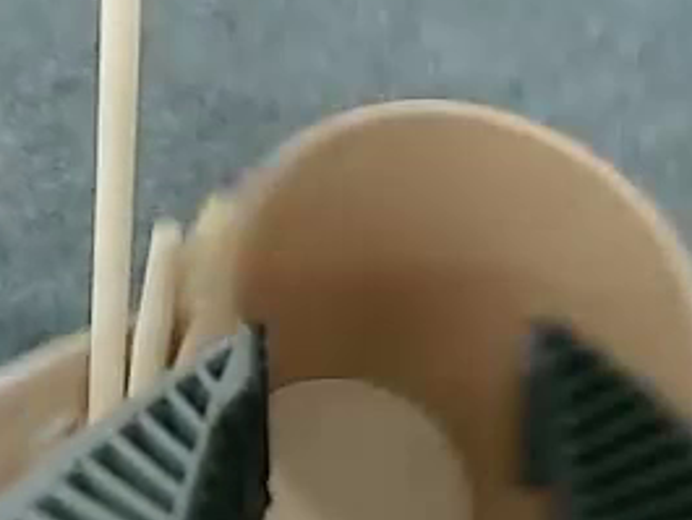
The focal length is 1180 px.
Which one is more distant from the lens: the spot at [520, 50] or the spot at [100, 516]? Reply in plain English.
Answer: The spot at [520, 50] is further away.
Depth to the spot at [43, 118], please. No need to be exact. Reply in plain English.
Answer: Looks like 41 centimeters.
What distance is the spot at [103, 453] from the camera at? No need to be exact. Reply in plain English.
Answer: Approximately 11 centimeters.
how far apart the spot at [43, 118] and the spot at [100, 516]
No need to be exact. Reply in plain English.
Answer: Best guess: 32 centimeters.
